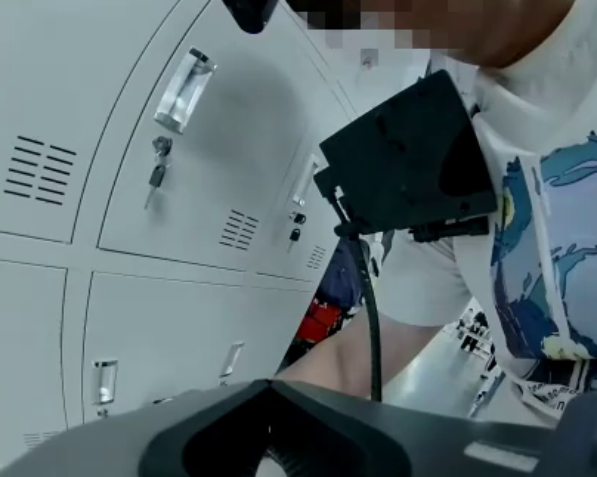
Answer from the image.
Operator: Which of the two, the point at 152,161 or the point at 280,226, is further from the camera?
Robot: point at 280,226
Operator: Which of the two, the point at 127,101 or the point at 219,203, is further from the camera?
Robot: point at 219,203
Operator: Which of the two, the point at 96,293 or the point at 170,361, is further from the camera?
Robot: point at 170,361
